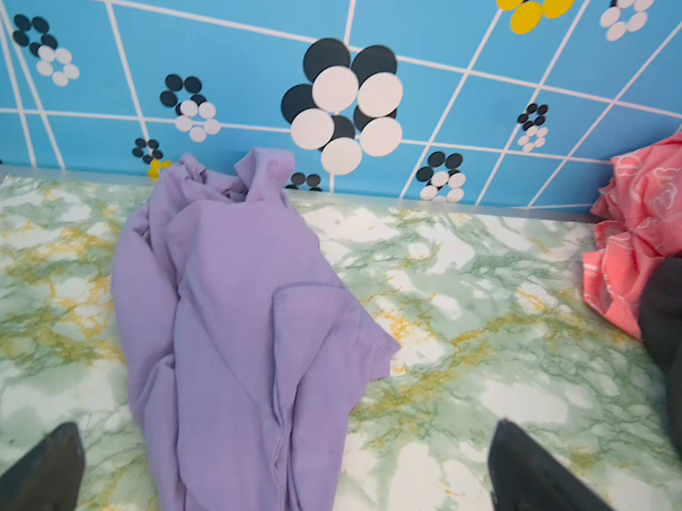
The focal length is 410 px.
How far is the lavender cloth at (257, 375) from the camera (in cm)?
36.2
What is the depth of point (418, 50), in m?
0.474
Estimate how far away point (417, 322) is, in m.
0.434
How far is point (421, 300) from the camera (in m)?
0.453
